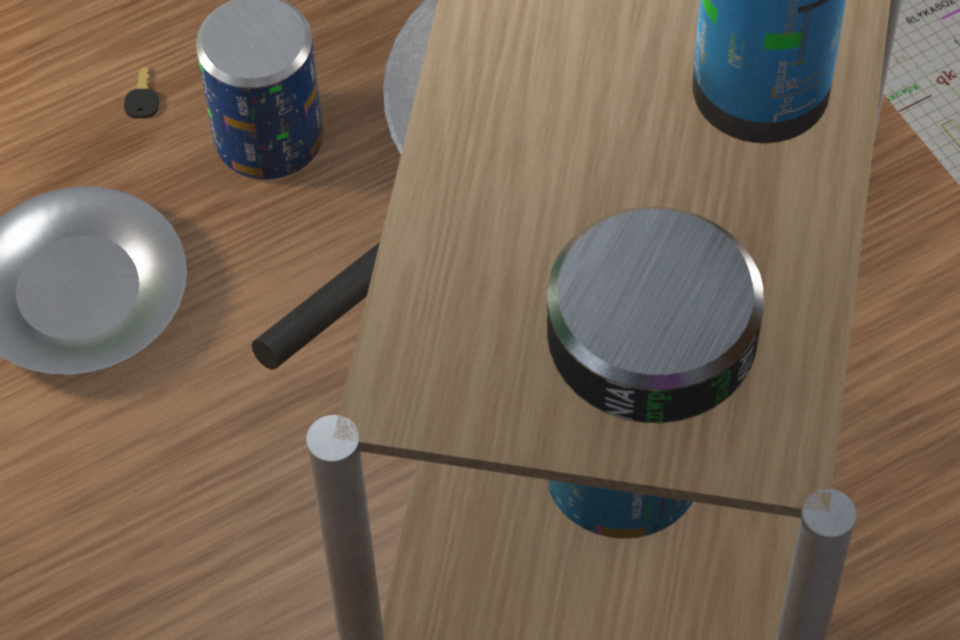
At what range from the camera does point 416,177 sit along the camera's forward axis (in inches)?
40.82

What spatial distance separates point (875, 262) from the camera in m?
1.599

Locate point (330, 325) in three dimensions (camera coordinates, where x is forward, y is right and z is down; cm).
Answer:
(152.1, -9.2, 0.3)

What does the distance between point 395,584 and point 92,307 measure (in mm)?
455

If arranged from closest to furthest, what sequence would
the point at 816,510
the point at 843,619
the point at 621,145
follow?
the point at 816,510 < the point at 621,145 < the point at 843,619

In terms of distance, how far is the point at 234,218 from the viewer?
5.336 feet

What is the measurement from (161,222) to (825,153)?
2.200 ft

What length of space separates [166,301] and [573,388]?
0.650 meters

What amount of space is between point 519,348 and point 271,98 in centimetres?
61.0

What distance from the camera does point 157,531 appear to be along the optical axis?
1.506 m

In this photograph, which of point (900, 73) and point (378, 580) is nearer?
point (378, 580)

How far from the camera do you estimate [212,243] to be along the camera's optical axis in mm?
1616

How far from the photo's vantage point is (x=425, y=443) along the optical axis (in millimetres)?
970

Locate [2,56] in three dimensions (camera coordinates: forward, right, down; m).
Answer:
(1.701, -0.330, -0.182)

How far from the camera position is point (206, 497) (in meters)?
1.518

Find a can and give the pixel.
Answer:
(654,314)

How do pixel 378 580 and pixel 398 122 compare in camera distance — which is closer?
pixel 378 580

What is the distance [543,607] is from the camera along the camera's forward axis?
119.9cm
